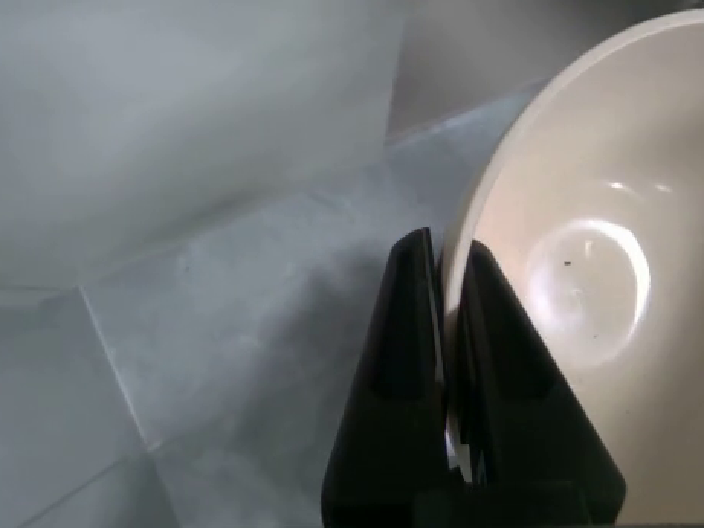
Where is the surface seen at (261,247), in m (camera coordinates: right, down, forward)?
(-0.118, -0.021, 0.676)

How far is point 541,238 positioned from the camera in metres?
0.165

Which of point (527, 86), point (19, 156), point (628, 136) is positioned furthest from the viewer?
point (527, 86)

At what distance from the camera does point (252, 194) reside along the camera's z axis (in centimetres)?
50.6

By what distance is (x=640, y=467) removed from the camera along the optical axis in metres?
0.150

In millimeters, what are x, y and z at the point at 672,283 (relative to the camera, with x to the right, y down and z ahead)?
(114, 7, 166)

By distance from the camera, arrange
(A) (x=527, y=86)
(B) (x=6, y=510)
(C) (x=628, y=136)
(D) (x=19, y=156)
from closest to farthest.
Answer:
1. (C) (x=628, y=136)
2. (D) (x=19, y=156)
3. (B) (x=6, y=510)
4. (A) (x=527, y=86)

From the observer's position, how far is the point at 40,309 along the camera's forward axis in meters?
0.564

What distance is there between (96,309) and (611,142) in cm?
66.1

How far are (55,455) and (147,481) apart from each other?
162 millimetres

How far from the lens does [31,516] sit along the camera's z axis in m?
0.451

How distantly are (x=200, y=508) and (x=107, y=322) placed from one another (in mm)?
269

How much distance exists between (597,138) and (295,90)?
0.221m

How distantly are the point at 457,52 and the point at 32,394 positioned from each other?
0.576 meters

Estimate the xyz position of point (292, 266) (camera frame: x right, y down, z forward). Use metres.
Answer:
(-0.079, 0.003, 0.676)

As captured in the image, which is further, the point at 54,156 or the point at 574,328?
the point at 54,156

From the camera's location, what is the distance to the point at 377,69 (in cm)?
34.4

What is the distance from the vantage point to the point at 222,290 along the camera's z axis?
2.198 feet

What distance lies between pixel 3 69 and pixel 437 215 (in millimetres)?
549

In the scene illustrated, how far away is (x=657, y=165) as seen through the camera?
153 millimetres

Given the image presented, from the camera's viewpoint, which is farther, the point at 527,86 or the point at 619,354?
the point at 527,86

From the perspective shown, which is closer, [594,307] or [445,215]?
[594,307]

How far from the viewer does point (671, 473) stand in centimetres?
14.6
